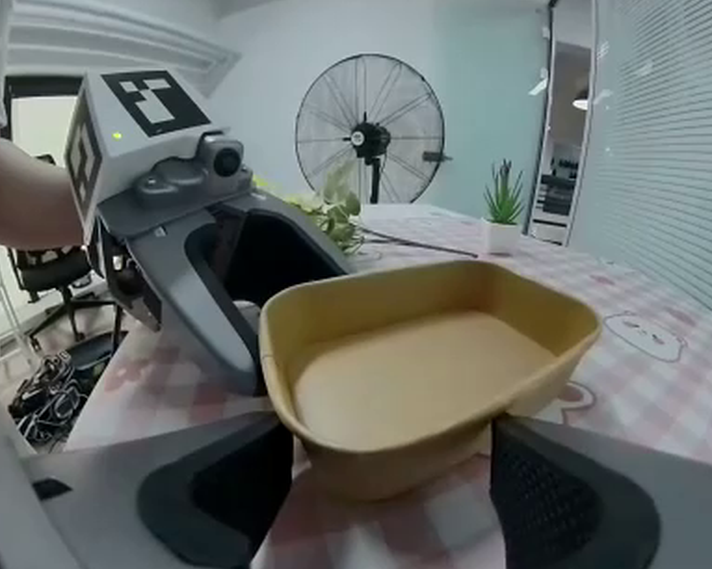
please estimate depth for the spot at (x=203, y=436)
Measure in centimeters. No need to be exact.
approximately 7 centimeters
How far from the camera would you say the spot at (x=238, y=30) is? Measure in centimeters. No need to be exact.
approximately 210 centimeters
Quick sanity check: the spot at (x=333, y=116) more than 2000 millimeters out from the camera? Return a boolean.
false
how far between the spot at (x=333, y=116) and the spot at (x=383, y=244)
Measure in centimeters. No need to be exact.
approximately 113 centimeters
